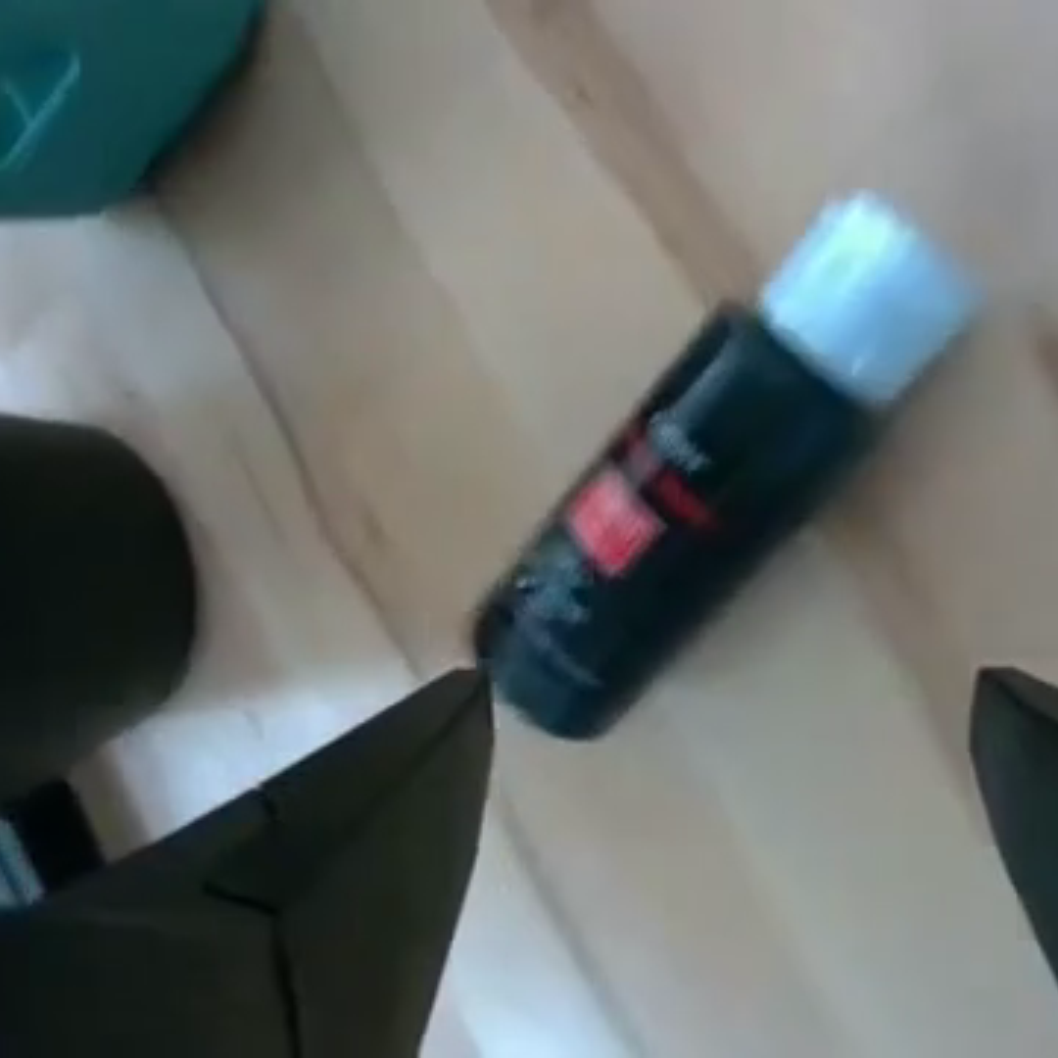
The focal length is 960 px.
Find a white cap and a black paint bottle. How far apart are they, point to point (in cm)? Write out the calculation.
White cap: pixel (865, 298), depth: about 13.1 cm
Black paint bottle: pixel (747, 430), depth: about 13.9 cm
Gap across the image: about 2.3 cm
Depth gap = 13.9 - 13.1 = 0.8 cm
Straight-line distance = sqrt(gap across the image^2 + depth gap^2) = sqrt(2.3^2 + 0.8^2) = 2.4 cm
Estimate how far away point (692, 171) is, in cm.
16.7
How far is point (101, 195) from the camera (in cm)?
20.9
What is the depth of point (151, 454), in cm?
23.5
